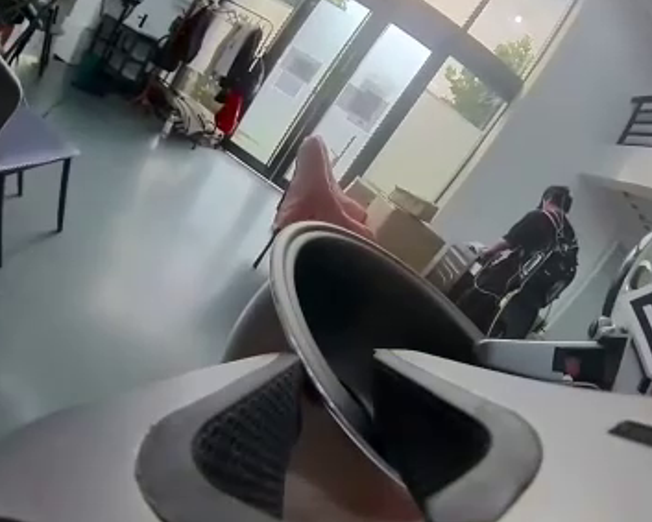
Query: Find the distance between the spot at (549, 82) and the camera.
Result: 209.6 cm
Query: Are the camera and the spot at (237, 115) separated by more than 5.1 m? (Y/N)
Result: N
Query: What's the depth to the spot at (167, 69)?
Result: 237.2 cm
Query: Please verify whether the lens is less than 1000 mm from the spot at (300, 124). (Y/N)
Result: N
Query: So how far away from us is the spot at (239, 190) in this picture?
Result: 247.6 cm
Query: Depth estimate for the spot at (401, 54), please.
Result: 243.6 cm
